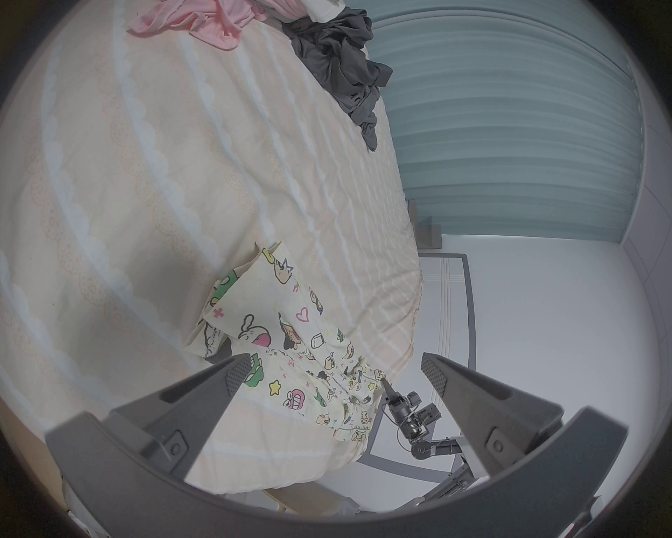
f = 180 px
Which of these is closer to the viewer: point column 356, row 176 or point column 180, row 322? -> Point column 180, row 322.
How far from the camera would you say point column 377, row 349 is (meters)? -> ~0.560 m.
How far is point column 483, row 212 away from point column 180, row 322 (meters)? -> ~1.881 m.
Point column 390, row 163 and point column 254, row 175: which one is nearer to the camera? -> Point column 254, row 175.
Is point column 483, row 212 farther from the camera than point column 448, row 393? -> Yes.
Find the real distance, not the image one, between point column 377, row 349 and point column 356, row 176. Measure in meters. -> ~0.526 m.
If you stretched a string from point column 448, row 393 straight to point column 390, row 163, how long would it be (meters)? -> ~0.959 m.
